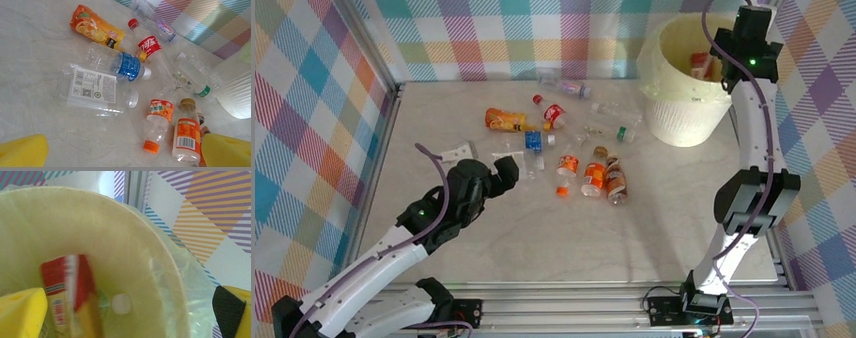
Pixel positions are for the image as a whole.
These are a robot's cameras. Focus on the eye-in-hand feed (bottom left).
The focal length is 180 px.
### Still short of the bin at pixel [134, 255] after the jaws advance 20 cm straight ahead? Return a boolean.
false

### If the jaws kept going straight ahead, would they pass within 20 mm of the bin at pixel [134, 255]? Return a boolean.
false

